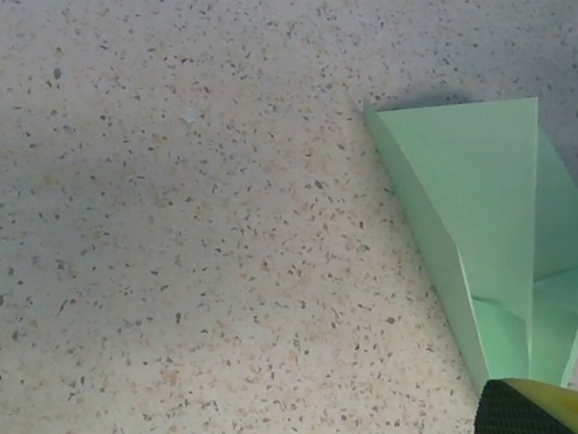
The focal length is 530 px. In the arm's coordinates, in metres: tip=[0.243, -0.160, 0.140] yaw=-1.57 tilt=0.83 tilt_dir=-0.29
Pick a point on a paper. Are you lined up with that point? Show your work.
Paper: at (517, 256)
Where the gripper would land, going straight down: (130, 389)
Error right in the picture ≈ 0.203 m
Error up in the picture ≈ 0.067 m
Picture right, in the arm's axes = (cos(yaw), sin(yaw)) = (cos(-1.57), sin(-1.57)) = (0.001, -1.000)
Picture up, in the arm's axes = (-sin(yaw), cos(yaw)) = (1.000, 0.001)
Move = error right · picture right + error up · picture up = 0.203 · (0.001, -1.000) + 0.067 · (1.000, 0.001) = (0.067, -0.203) m
Target = tip + move = (0.243, -0.160) + (0.067, -0.203) = (0.310, -0.363) m
Length of the move = √(0.067² + (-0.203)²) = 0.214 m
Lined up (within 0.02 m)? 0.214 ≥ 0.02, so no
